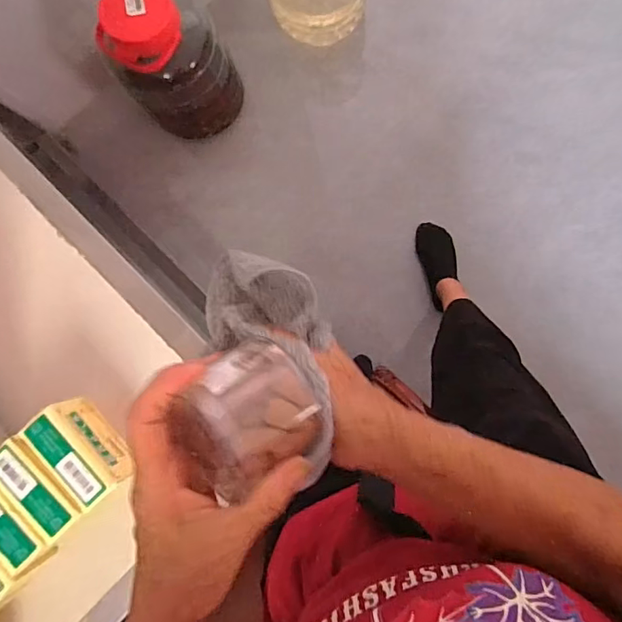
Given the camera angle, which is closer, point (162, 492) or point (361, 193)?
point (162, 492)

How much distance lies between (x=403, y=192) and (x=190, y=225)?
49.8 centimetres

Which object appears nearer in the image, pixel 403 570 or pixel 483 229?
pixel 403 570

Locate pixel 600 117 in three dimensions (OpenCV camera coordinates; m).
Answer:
(0.697, -0.465, 1.056)

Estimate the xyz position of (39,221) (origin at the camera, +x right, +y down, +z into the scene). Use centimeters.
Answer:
(-31.7, -11.5, 63.6)

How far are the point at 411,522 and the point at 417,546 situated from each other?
23 millimetres

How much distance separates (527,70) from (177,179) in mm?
883

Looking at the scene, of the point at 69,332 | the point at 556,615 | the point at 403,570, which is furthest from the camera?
the point at 69,332

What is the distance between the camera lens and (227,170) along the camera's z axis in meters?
1.194

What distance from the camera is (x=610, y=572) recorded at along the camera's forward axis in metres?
0.299

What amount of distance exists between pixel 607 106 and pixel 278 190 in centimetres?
81.9

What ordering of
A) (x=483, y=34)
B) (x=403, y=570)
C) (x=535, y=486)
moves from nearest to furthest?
1. (x=535, y=486)
2. (x=403, y=570)
3. (x=483, y=34)

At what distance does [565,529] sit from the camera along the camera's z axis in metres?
0.310

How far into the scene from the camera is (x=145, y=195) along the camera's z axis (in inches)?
46.89

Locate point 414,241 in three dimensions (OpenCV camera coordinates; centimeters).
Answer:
(24.6, -16.9, 112.0)

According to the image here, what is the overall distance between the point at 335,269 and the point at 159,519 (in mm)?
892

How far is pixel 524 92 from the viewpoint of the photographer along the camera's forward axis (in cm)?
107.8

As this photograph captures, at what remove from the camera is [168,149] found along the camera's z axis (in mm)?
1189

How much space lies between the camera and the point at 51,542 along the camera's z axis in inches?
21.63

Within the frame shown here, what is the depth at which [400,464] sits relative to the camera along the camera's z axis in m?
0.331

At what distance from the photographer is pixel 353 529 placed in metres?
0.434

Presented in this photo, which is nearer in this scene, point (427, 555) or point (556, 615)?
point (556, 615)

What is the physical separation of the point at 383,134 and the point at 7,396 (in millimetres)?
894
